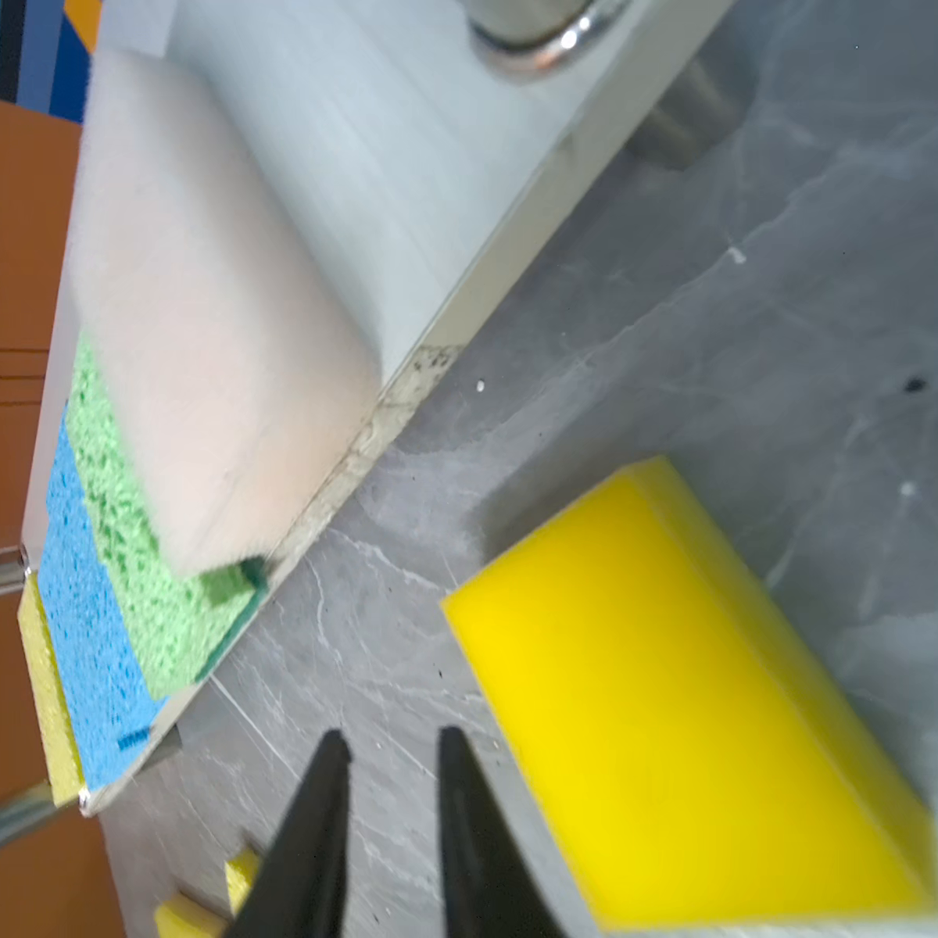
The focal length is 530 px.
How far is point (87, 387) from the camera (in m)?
0.189
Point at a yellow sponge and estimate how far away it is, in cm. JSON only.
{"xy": [718, 789], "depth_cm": 10.8}
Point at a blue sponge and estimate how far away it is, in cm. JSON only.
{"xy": [114, 708], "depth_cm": 22.0}
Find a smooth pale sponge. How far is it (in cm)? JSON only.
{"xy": [239, 363], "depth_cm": 10.3}
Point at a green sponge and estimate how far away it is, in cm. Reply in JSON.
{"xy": [182, 617], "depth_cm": 14.8}
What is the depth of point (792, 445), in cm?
11.4
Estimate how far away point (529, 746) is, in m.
0.143
